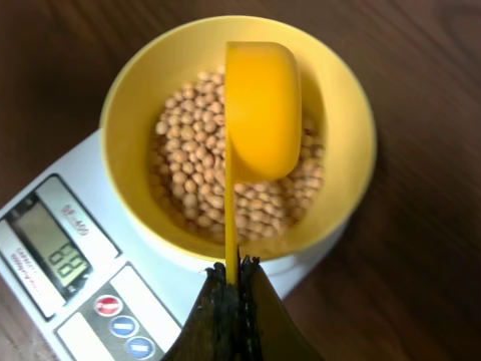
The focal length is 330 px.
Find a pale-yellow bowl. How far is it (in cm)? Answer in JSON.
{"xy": [185, 51], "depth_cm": 16.7}
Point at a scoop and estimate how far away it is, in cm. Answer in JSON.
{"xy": [262, 73], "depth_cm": 12.7}
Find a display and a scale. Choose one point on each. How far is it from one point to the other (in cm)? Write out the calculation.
Display: at (63, 260), depth ≈ 18.6 cm
Scale: at (105, 290), depth ≈ 18.0 cm
Difference across the image ≈ 3.0 cm
Depth difference = 18.6 − 18.0 = 0.6 cm
Total distance = √(difference across the image² + depth difference²) = √(3.0² + 0.6²) = 3.1 cm
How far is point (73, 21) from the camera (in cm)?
26.1
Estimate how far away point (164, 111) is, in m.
0.18
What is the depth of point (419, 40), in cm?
26.2
